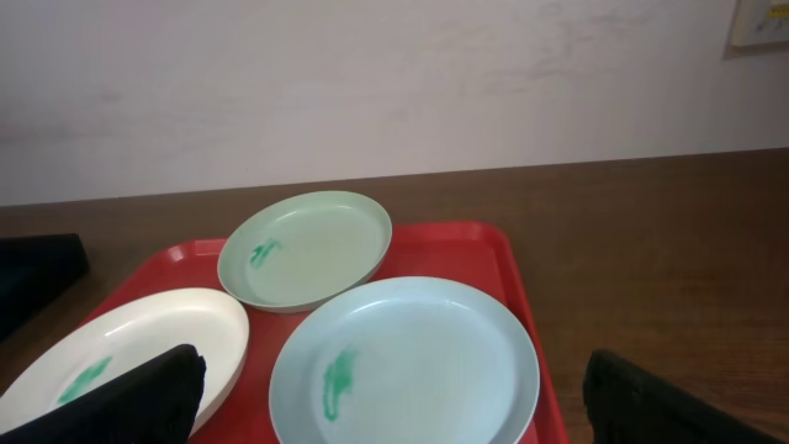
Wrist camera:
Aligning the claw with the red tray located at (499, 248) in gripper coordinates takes 10.7 cm to the right and 12.0 cm down.
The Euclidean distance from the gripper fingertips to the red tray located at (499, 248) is 32.4 cm.
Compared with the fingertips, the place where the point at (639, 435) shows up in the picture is lower.
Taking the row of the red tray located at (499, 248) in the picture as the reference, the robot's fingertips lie below it.
